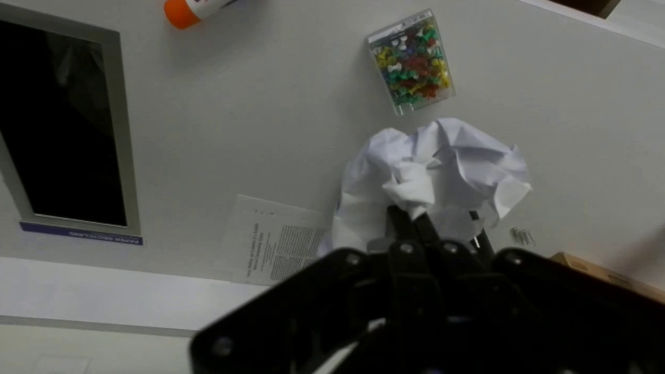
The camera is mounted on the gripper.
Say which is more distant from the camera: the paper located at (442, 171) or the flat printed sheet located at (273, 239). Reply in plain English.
Comparing how far the paper located at (442, 171) and the flat printed sheet located at (273, 239) are from the camera, the farther is the flat printed sheet.
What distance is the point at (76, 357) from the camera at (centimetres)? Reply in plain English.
The point at (76, 357) has a depth from the camera of 60.6 centimetres.
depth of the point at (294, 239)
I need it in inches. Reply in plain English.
In this image, the depth of the point at (294, 239) is roughly 25.1 inches.
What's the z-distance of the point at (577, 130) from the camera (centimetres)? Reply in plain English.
The point at (577, 130) has a depth from the camera of 48.9 centimetres.
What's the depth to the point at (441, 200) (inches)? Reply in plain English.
Along the camera's viewing axis, the point at (441, 200) is 6.7 inches out.
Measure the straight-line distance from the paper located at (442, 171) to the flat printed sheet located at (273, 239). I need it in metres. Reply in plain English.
Going straight from the paper located at (442, 171) to the flat printed sheet located at (273, 239) covers 0.497 metres.
